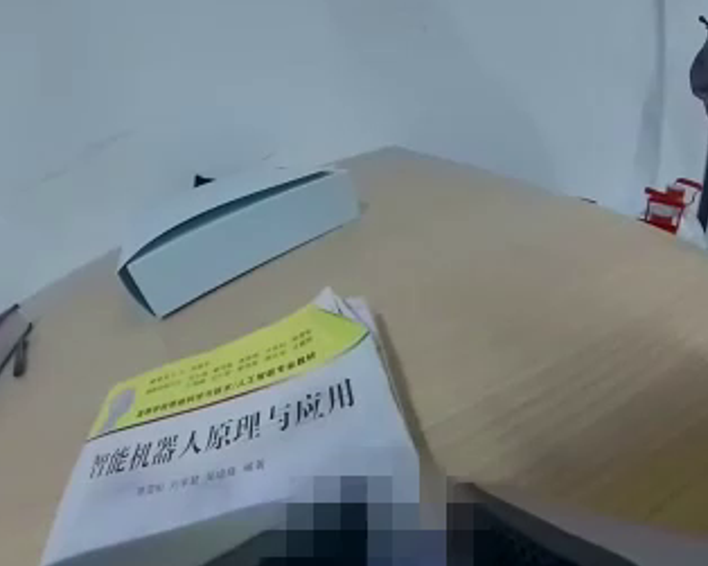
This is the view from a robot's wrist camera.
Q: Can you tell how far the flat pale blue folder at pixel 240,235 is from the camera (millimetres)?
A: Approx. 325 millimetres.
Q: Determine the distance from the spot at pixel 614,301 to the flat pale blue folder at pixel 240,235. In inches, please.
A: Approx. 12 inches.
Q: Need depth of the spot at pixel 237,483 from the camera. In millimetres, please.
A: Approx. 122 millimetres.
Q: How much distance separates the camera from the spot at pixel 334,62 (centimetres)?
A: Approx. 68 centimetres.
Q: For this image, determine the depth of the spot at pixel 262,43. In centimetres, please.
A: Approx. 63 centimetres.
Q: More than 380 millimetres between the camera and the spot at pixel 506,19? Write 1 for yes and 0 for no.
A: 1
